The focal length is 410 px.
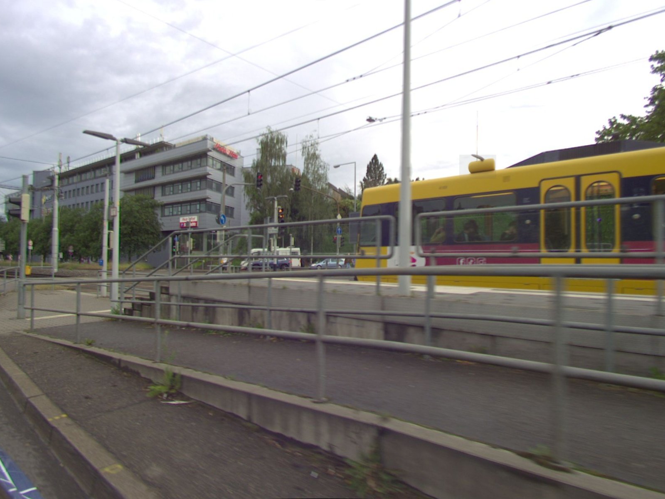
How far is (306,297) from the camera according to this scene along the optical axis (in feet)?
17.6

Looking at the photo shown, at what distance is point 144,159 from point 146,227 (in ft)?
78.8

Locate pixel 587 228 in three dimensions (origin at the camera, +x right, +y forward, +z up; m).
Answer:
(5.10, 8.42, 0.41)

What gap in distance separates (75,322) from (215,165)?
200 ft

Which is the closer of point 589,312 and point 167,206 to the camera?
point 589,312

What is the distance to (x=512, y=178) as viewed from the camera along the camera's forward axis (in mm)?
9362

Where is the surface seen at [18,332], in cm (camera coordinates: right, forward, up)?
(-593, 768, -151)

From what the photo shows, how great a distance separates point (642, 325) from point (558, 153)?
7122mm

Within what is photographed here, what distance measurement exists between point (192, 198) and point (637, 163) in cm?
6469

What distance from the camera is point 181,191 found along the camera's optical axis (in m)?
68.0

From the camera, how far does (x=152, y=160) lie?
73558 mm

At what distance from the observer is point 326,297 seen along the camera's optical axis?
517 centimetres

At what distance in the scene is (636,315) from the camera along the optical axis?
317cm

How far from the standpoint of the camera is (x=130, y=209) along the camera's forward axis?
56090mm

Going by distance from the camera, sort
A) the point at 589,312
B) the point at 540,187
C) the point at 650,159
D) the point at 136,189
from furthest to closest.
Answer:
1. the point at 136,189
2. the point at 540,187
3. the point at 650,159
4. the point at 589,312

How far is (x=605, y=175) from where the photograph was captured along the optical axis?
26.9 feet

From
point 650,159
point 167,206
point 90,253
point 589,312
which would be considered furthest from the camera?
point 167,206

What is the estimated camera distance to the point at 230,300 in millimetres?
6501

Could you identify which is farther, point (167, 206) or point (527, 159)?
point (167, 206)

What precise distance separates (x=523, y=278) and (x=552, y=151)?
2.78 metres

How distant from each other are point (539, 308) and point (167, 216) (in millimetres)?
73731

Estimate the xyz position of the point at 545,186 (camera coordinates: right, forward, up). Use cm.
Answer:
(452, 890, 129)

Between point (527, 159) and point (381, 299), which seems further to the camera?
point (527, 159)
